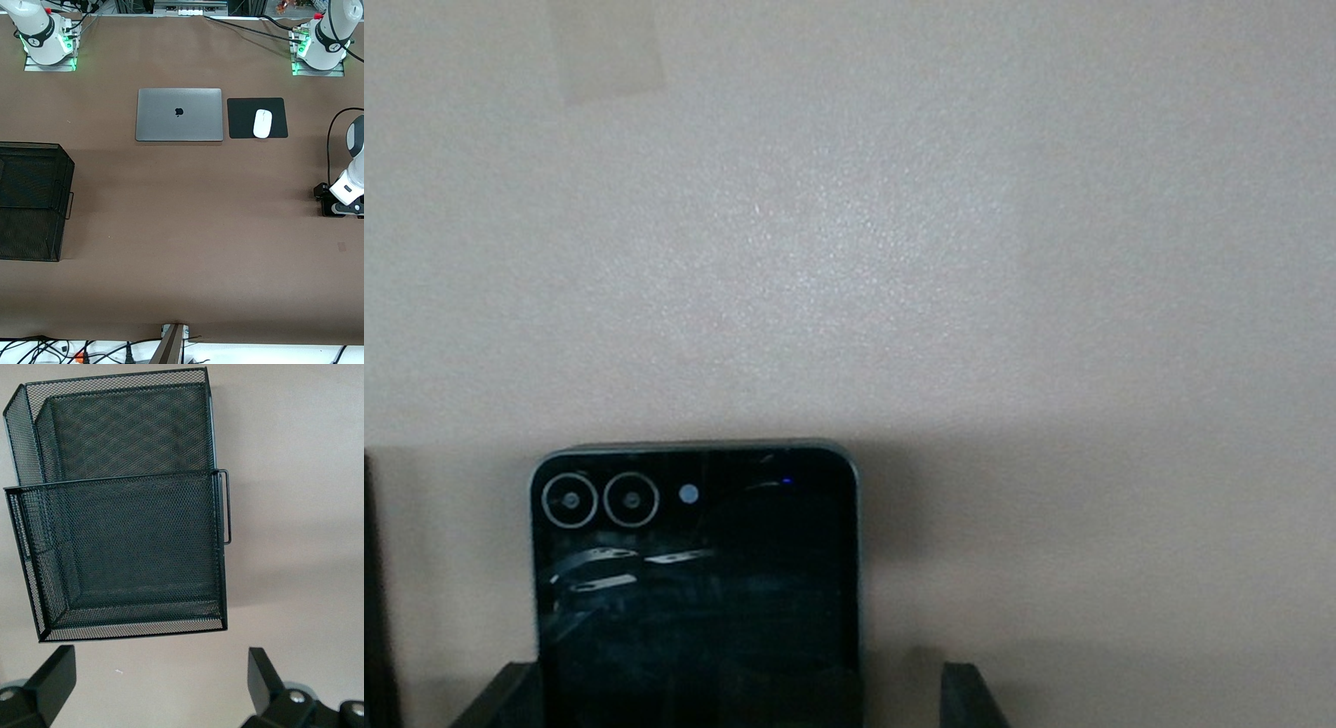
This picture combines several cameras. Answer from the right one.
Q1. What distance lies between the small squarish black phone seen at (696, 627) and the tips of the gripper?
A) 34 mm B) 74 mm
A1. A)

